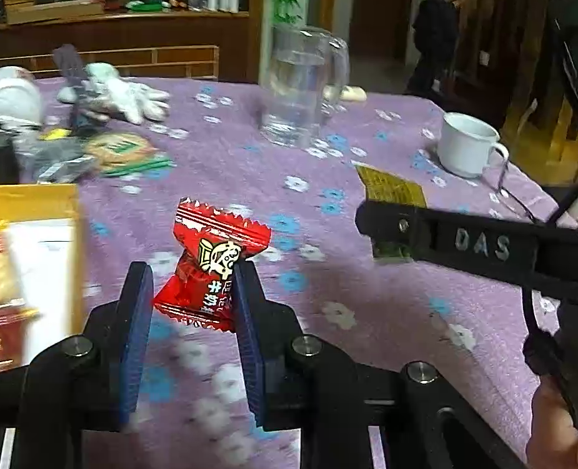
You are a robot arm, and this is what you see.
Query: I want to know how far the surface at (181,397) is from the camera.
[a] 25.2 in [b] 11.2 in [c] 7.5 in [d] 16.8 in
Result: [c] 7.5 in
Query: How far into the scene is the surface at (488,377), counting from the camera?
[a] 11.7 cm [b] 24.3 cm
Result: [b] 24.3 cm
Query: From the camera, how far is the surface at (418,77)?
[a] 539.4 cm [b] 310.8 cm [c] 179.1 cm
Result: [b] 310.8 cm
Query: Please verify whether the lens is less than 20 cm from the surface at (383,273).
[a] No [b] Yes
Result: [a] No
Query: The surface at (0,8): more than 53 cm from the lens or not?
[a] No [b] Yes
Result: [b] Yes
